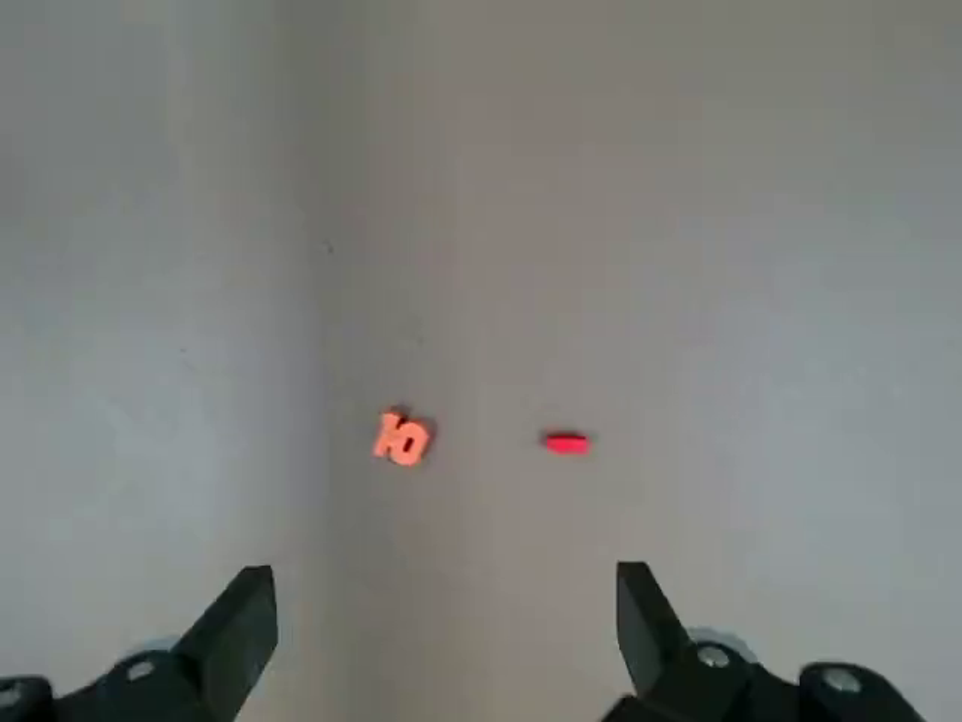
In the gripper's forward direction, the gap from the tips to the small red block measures 29.9 cm.
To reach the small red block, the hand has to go right.
